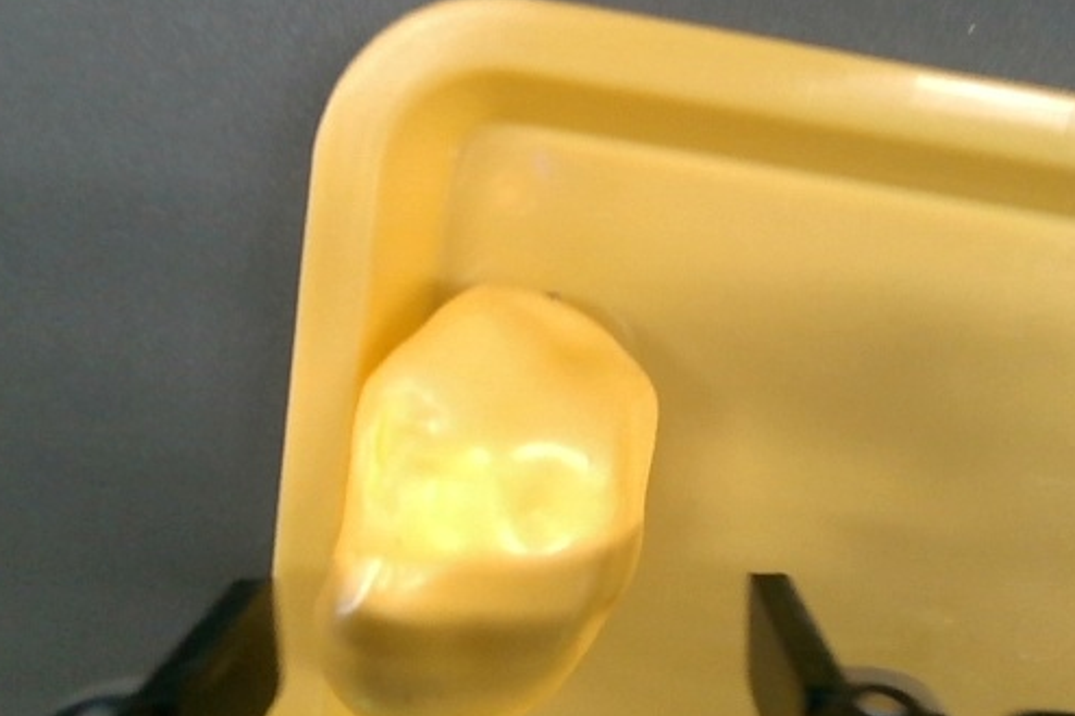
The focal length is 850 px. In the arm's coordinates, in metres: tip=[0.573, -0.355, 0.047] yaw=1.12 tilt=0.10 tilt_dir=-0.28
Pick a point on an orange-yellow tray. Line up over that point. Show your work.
Orange-yellow tray: pixel (936, 312)
Spot straight below the gripper: (515, 635)
Error right in the image ≈ 0.101 m
Error up in the image ≈ 0.053 m
Image right, in the arm's axes = (cos(yaw), sin(yaw)) = (cos(1.12), sin(1.12)) = (0.436, 0.900)
Image up, in the arm's axes = (-sin(yaw), cos(yaw)) = (-0.900, 0.436)
Move = error right × image right + error up × image up = 0.101 × (0.436, 0.900) + 0.053 × (-0.900, 0.436) = (-0.004, 0.114) m
New position = tip + move = (0.573, -0.355) + (-0.004, 0.114) = (0.569, -0.241) m
Length of the move = √((-0.004)² + 0.114²) = 0.114 m
Already lined up (within 0.02 m)? 0.114 ≥ 0.02, so no
